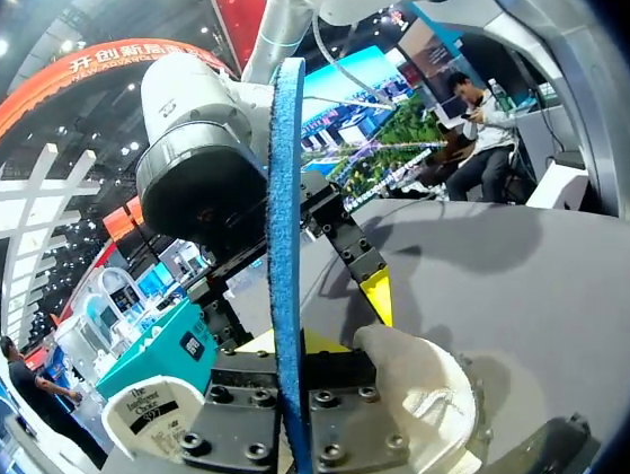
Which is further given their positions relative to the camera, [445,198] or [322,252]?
[445,198]

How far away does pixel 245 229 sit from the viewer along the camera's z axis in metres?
0.159

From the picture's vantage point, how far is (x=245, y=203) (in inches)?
5.72

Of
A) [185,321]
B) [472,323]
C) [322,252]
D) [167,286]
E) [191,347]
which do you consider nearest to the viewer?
[472,323]

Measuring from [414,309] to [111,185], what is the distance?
24.290ft

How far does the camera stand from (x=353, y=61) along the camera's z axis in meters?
2.065

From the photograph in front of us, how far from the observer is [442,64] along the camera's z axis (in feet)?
11.576

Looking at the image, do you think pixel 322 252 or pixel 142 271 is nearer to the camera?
pixel 322 252

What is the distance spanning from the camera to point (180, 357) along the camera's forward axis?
355 millimetres

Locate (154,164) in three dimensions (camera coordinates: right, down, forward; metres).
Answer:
(-0.075, -0.035, 0.091)

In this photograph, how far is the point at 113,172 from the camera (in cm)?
447.3

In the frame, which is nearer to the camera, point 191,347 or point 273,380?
point 273,380

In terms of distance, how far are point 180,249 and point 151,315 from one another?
2.186 m

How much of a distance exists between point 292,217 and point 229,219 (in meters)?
0.097

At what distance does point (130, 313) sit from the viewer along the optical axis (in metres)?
4.113

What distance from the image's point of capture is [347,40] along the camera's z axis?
460.2cm

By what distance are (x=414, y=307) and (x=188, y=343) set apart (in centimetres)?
42.3

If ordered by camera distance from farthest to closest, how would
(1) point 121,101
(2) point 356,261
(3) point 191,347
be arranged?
(1) point 121,101 > (3) point 191,347 > (2) point 356,261

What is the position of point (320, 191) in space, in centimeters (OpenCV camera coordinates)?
(0.3, -2.8, 14.4)

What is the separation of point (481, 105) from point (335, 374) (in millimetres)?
1970

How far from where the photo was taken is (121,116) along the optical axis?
3377 mm

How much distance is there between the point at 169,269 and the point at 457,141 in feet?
23.389

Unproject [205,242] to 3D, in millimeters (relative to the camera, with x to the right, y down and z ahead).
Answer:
(-76, 3, 155)
